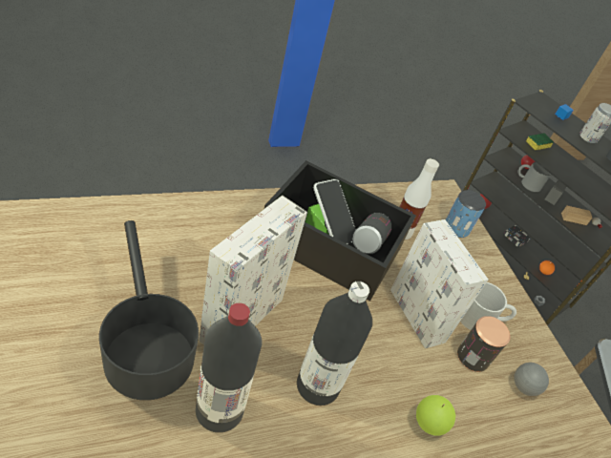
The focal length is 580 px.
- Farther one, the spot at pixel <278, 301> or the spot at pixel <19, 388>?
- The spot at pixel <278, 301>.
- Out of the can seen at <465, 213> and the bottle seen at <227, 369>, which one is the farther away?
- The can.
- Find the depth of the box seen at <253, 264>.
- 983 millimeters.
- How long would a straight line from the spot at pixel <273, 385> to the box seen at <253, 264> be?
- 275 millimeters.
